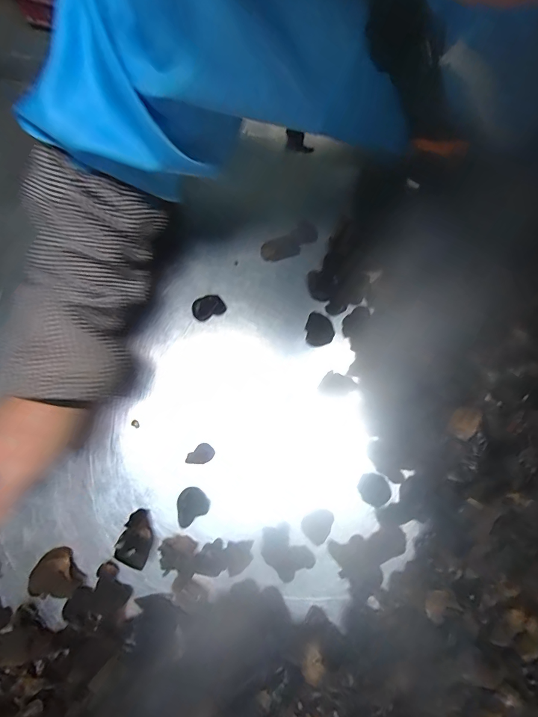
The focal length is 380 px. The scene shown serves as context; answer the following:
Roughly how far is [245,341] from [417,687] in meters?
0.353

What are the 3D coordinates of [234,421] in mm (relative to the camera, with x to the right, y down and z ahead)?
(-37, 69, 422)

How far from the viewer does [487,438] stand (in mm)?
343

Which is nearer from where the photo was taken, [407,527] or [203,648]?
[203,648]

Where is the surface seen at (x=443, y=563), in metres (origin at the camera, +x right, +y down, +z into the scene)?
(0.165, 0.195, 0.364)

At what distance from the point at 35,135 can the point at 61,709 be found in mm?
464

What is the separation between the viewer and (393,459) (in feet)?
1.306

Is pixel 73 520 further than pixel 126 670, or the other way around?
pixel 73 520

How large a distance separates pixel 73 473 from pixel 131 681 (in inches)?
7.57

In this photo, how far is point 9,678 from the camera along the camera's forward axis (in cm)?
33.8

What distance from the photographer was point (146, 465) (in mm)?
404

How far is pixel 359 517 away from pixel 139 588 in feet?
0.755

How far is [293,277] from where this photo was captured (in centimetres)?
43.5

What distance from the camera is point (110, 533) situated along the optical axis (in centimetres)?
38.9

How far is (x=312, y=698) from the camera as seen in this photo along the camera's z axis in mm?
315

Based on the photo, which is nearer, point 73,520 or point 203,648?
point 203,648

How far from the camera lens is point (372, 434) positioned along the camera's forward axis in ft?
1.338

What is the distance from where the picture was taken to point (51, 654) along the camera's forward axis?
1.142 ft

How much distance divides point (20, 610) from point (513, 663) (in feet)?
1.491

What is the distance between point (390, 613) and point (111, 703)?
0.258m

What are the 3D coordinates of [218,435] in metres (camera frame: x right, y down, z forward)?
(-0.055, 0.084, 0.420)
